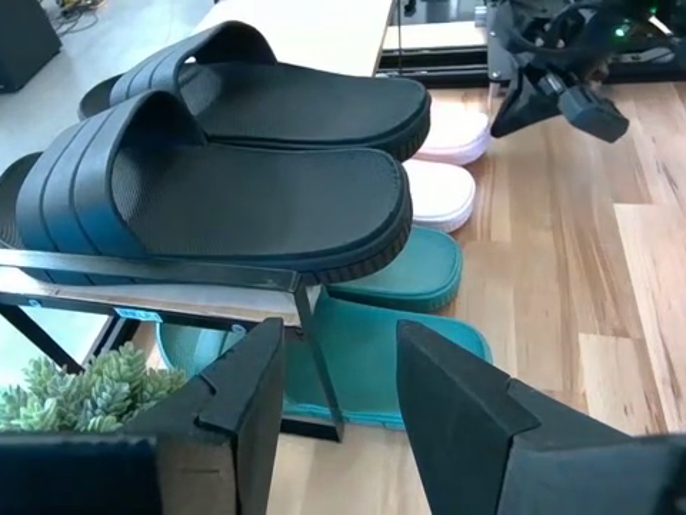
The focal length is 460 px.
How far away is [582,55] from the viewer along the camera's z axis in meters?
0.407

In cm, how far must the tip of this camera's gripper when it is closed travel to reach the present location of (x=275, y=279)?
9.9

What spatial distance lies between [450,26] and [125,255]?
0.645 metres

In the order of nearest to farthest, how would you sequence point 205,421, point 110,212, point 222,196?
point 205,421 < point 110,212 < point 222,196

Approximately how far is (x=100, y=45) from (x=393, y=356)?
4.086 m

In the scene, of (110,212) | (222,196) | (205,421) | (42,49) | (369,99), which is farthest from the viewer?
(42,49)

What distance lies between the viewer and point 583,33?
1.295ft

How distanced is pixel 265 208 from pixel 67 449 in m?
0.200

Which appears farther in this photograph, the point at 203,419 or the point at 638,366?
the point at 638,366

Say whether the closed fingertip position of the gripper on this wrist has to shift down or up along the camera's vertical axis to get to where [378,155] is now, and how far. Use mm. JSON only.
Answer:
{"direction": "up", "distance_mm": 72}

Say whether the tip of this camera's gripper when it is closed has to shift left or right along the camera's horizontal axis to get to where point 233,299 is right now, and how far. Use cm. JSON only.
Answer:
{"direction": "left", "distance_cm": 5.5}

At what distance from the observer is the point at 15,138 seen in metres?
2.677

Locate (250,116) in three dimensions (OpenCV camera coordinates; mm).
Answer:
(-60, -90, 293)

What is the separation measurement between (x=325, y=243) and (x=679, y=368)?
0.902 feet

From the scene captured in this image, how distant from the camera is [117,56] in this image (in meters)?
3.276

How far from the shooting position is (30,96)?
3041 mm

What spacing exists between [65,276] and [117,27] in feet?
14.030

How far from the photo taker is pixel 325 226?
214mm

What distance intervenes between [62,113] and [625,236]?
326.4 cm

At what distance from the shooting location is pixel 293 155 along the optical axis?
255 millimetres

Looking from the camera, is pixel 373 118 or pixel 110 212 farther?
pixel 373 118

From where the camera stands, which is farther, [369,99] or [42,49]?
[42,49]

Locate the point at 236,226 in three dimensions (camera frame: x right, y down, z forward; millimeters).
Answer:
(-52, -15, 221)

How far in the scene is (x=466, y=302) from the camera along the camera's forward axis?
0.380 metres

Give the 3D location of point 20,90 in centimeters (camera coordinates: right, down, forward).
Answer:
(-231.0, -119.7, 311.9)

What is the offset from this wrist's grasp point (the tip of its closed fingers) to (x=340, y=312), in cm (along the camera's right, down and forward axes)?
(-0.3, 2.2, 24.8)

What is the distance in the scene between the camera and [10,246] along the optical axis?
0.226m
